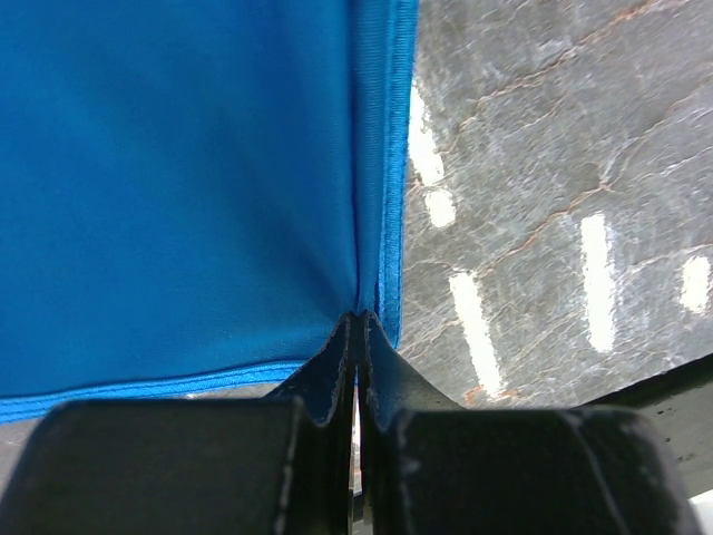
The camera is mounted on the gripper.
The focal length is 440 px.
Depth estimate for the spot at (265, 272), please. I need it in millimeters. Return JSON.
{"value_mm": 138}
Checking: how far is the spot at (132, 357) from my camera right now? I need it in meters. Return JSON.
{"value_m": 0.150}
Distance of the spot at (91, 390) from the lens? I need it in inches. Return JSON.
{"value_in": 6.0}
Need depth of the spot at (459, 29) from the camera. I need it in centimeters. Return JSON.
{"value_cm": 11.4}
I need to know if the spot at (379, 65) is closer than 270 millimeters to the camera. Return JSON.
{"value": true}
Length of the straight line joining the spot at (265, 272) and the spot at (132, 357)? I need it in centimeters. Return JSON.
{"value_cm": 5.8}
